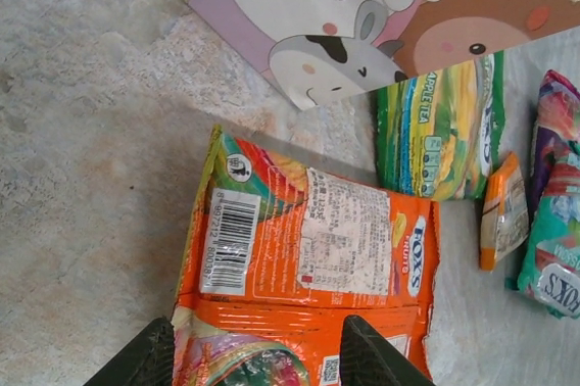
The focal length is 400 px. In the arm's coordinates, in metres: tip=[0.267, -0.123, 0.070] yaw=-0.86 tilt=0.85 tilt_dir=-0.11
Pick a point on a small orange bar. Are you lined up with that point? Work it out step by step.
Small orange bar: pixel (501, 208)
Spot straight below the gripper: (143, 298)
Offset right in the picture ≈ 0.269 m
Offset up in the picture ≈ 0.035 m
Picture right, in the arm's axes = (cos(yaw), sin(yaw)) = (cos(-0.86), sin(-0.86)) = (0.652, -0.758)
Picture up, in the arm's axes = (-sin(yaw), cos(yaw)) = (0.758, 0.652)
Move = offset right × picture right + offset up × picture up = 0.269 × (0.652, -0.758) + 0.035 × (0.758, 0.652) = (0.202, -0.181) m
New position = tip + move = (0.267, -0.123) + (0.202, -0.181) = (0.469, -0.304) m
Length of the move = √(0.202² + (-0.181)²) = 0.271 m
Lined up (within 0.02 m)? 0.271 ≥ 0.02, so no
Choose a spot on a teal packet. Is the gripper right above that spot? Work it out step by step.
Teal packet: pixel (548, 279)
Spot straight below the gripper: (143, 298)
Offset right in the picture ≈ 0.363 m
Offset up in the picture ≈ -0.026 m (as if seen from straight overhead; perspective puts the point's pixel above the landing spot)
Picture right, in the arm's axes = (cos(yaw), sin(yaw)) = (cos(-0.86), sin(-0.86)) = (0.652, -0.758)
Picture up, in the arm's axes = (-sin(yaw), cos(yaw)) = (0.758, 0.652)
Move = offset right × picture right + offset up × picture up = 0.363 × (0.652, -0.758) + (-0.026) × (0.758, 0.652) = (0.217, -0.292) m
New position = tip + move = (0.267, -0.123) + (0.217, -0.292) = (0.484, -0.415) m
Length of the move = √(0.217² + (-0.292)²) = 0.364 m
Lined up (within 0.02 m)? 0.364 ≥ 0.02, so no
